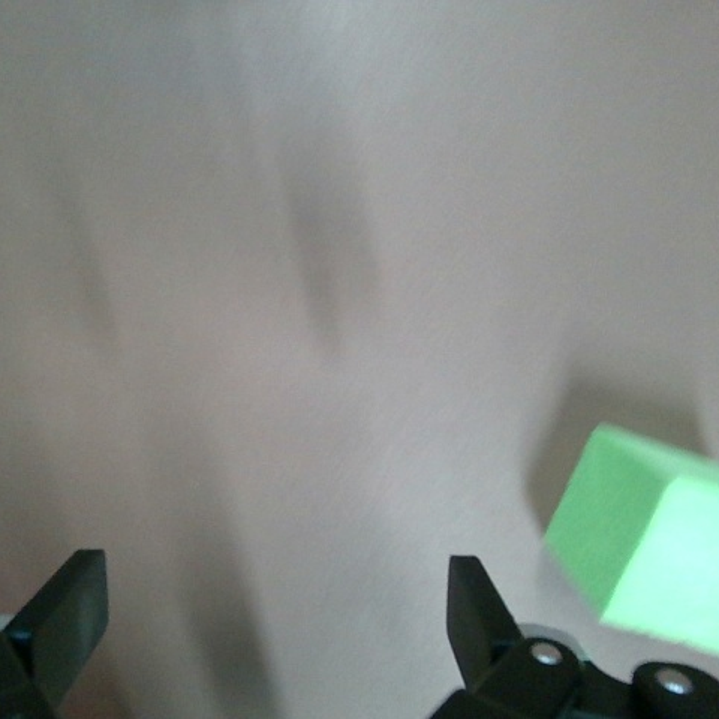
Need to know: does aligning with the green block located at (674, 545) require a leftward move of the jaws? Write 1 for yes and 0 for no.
0
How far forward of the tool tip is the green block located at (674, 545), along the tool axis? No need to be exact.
approx. 4 cm
